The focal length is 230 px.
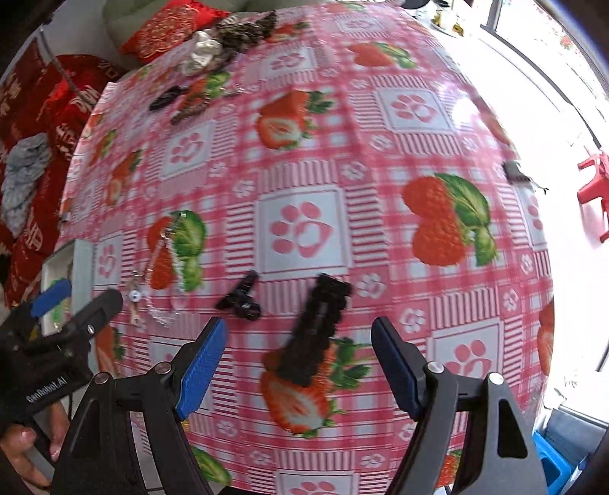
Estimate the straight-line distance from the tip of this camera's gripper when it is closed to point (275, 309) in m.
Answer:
0.049

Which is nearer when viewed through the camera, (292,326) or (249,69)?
(292,326)

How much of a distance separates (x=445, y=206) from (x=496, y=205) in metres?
0.060

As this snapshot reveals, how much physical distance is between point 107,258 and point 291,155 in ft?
0.855

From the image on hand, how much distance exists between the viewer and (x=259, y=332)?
0.570 feet

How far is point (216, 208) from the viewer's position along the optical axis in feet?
0.663

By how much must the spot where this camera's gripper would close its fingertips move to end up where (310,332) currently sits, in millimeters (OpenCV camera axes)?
(7, 14, 29)

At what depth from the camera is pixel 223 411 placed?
0.168 meters

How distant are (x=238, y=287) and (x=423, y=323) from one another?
0.141 m

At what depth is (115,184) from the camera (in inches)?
10.04

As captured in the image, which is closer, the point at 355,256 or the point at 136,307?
the point at 355,256

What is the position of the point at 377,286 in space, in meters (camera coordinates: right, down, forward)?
(0.057, 0.019, 0.162)

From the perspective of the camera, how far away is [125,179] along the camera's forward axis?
25.0cm

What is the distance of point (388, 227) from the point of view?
0.550ft

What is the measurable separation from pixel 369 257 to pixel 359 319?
4.6 centimetres

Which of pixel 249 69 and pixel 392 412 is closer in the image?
pixel 392 412

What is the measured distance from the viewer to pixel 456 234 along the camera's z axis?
15.5 centimetres

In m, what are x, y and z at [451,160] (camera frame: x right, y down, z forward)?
(0.139, -0.091, 0.165)

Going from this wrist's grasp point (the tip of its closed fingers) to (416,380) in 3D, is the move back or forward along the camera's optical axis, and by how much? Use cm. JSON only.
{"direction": "back", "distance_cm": 6.4}

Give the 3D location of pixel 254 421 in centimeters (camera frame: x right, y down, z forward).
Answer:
(-3.6, 13.5, 16.0)

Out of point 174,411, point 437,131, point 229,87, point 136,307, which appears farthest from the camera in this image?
point 229,87

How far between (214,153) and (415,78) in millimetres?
251

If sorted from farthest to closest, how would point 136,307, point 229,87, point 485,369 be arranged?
point 229,87 > point 136,307 > point 485,369

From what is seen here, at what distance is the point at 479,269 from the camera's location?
5.76 inches

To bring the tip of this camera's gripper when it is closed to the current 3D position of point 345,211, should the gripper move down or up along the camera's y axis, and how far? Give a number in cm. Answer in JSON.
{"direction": "up", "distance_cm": 7.4}

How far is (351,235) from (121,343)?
27.4 cm

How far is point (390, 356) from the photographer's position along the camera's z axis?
0.279ft
